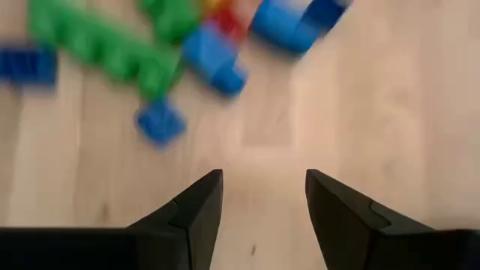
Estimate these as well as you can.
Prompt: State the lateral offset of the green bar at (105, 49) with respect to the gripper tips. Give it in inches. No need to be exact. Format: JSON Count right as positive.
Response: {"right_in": -5}

